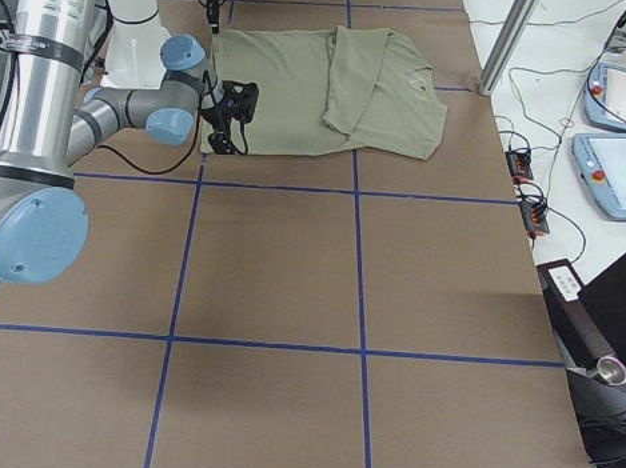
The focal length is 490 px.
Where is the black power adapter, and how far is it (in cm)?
(561, 282), 113.8 cm
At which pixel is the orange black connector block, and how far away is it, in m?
(518, 160), 1.379 m
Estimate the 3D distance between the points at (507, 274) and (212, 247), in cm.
67.2
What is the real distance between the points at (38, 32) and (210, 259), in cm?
66.0
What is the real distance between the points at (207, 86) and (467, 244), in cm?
70.0
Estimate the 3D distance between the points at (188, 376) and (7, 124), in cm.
61.9
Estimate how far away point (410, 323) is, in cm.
104.3
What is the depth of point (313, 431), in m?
0.92
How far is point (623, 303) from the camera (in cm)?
91.1
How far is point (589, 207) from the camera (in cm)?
134.1
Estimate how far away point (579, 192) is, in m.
1.37
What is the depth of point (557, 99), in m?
1.58
